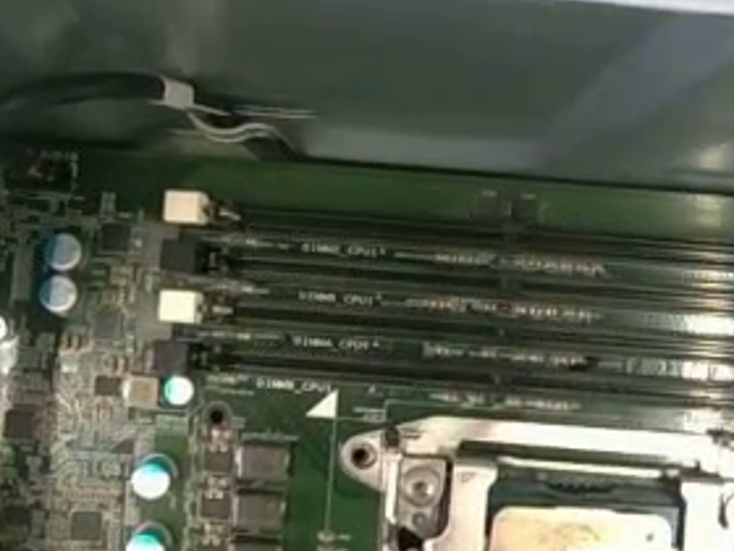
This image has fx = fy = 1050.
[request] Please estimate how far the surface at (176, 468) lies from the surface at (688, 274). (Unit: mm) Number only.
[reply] 119
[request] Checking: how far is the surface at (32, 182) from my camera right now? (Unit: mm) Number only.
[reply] 223
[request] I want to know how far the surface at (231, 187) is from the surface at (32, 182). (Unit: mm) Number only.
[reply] 44
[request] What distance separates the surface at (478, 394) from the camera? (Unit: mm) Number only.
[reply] 228
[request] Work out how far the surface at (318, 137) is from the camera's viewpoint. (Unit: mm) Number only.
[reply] 208
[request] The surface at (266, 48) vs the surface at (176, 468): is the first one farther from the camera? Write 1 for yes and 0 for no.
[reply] 0
